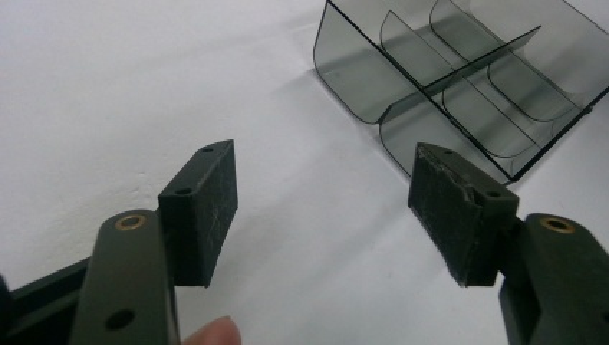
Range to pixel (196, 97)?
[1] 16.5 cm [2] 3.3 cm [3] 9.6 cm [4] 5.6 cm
1

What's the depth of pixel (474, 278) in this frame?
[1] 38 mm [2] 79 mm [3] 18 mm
2

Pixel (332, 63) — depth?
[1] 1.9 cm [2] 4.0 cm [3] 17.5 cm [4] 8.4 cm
3

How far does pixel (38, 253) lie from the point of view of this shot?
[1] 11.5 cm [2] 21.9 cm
1

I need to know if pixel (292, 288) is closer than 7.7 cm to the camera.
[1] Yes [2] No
2

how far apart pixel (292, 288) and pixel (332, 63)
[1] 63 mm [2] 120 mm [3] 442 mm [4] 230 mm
2

